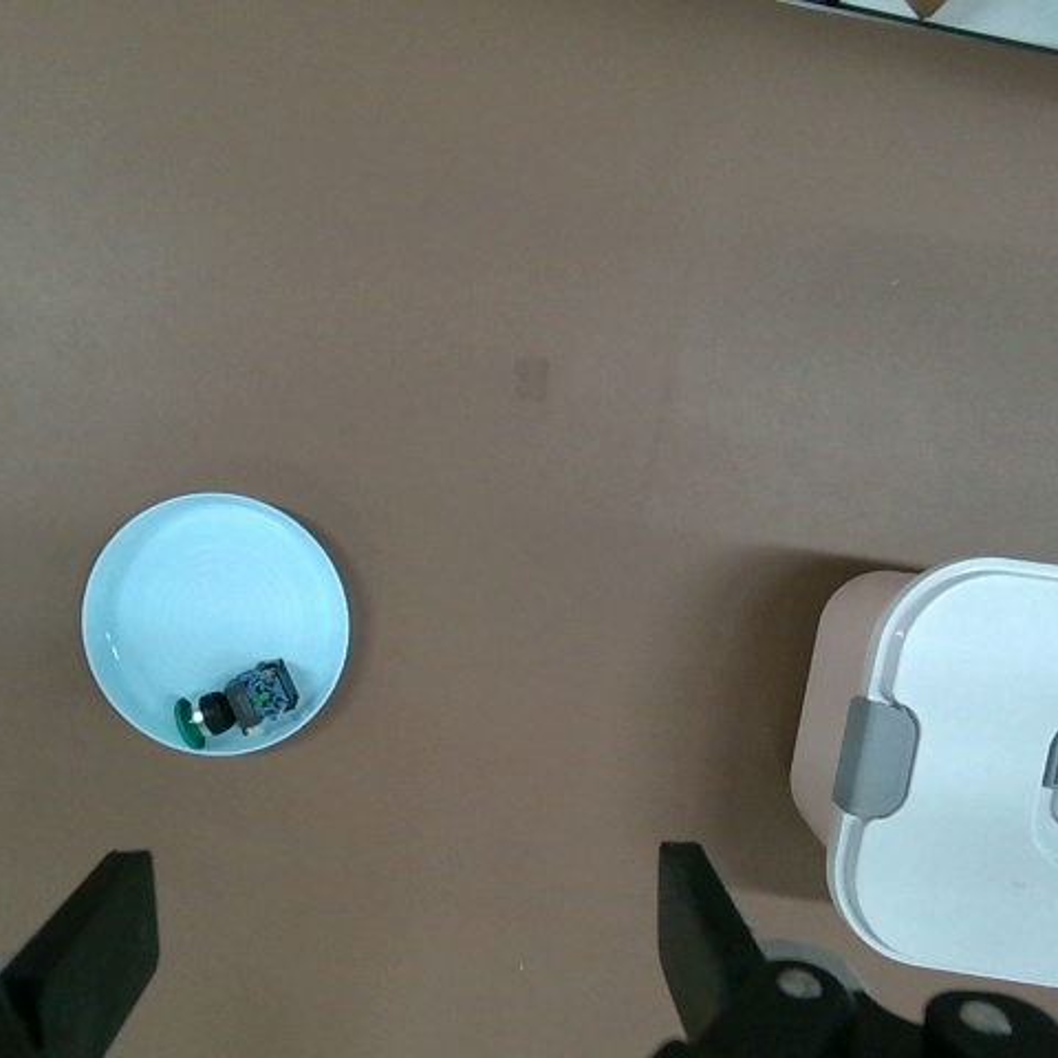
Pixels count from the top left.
What's the depth to the light blue plate?
The range from the camera to the light blue plate is 24.0 in.

Estimate the light blue plate's real width, not how big it looks in the image.
The real-world width of the light blue plate is close to 7.3 in.

